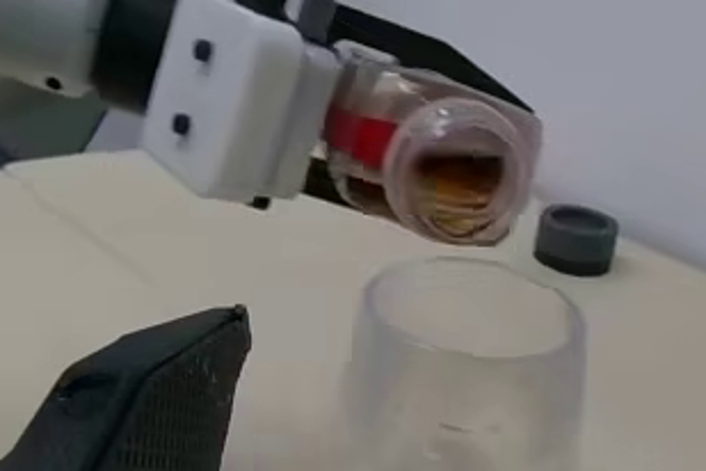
Prompt: Is the small grey cap's width bigger than 0.075 m? Answer in JSON.
Response: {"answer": false}

Prompt: What's the range from the camera to the small grey cap (metres)? Answer in JSON.
Response: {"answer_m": 0.654}

